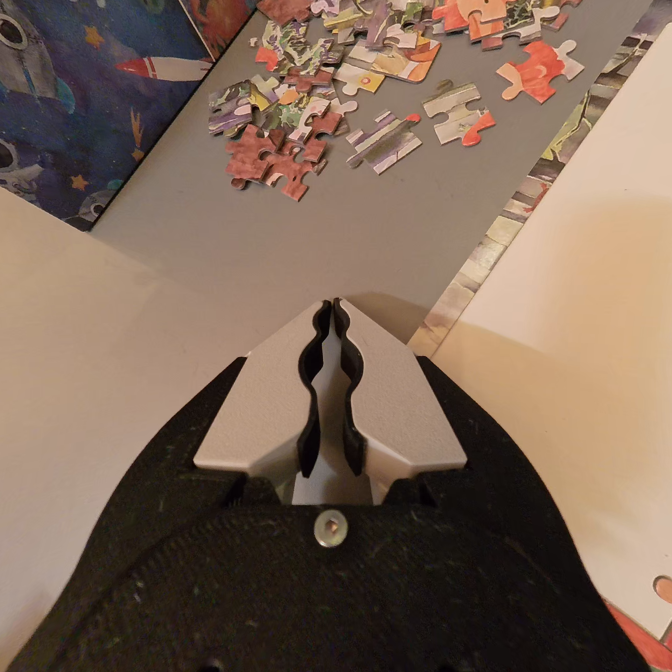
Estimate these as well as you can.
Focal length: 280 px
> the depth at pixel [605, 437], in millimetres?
122 mm
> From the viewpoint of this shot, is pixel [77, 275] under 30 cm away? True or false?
true
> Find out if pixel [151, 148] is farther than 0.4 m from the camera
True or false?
false
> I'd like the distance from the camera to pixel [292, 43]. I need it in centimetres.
19.0 cm
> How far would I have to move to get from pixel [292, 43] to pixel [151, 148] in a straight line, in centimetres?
12.0 cm
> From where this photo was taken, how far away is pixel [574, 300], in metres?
0.134 m
